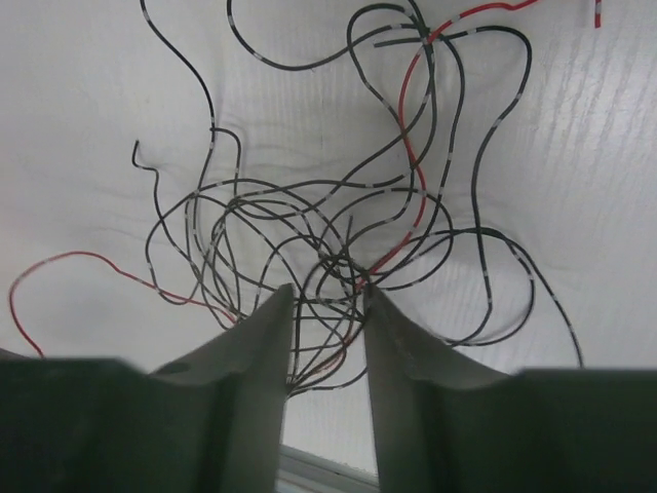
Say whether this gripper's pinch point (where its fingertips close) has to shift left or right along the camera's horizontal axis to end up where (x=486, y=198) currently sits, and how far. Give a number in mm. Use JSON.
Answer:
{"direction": "right", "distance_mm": 64}

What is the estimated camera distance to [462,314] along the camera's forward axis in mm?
185

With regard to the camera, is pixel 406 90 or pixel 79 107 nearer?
pixel 406 90

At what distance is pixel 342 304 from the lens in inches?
8.03

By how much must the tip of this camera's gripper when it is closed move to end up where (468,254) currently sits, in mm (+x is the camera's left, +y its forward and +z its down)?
(-61, 23, -13)

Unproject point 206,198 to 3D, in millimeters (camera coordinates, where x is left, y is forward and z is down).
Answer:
(64, 206, -24)

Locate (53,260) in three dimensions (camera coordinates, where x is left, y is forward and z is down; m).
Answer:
(0.186, 0.264, 0.011)

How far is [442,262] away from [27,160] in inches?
9.70

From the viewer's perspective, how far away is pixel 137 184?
0.713 ft

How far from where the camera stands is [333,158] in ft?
0.578

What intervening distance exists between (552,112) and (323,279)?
0.396 ft

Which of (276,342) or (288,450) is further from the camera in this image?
(288,450)

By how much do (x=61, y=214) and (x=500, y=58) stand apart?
10.02 inches

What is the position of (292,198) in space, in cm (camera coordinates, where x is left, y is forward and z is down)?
(1.9, 19.0, -2.2)

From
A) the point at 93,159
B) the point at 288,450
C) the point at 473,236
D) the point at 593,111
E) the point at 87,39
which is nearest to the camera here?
the point at 593,111

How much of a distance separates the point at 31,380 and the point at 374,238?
0.159m

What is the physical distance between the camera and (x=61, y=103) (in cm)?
21.3

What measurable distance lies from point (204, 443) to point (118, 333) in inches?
10.16

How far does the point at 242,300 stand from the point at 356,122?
0.384 feet

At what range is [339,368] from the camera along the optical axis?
0.222 metres

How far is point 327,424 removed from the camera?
0.242 m

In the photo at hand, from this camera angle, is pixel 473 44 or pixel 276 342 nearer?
pixel 276 342

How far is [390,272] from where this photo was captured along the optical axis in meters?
0.188

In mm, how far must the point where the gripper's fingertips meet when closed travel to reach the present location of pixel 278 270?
65

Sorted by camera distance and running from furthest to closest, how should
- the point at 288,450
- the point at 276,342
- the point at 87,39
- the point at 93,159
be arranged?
the point at 288,450, the point at 93,159, the point at 87,39, the point at 276,342

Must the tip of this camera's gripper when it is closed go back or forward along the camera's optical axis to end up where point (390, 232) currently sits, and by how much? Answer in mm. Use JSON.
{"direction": "forward", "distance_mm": 31}

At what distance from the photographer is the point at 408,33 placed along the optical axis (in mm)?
149
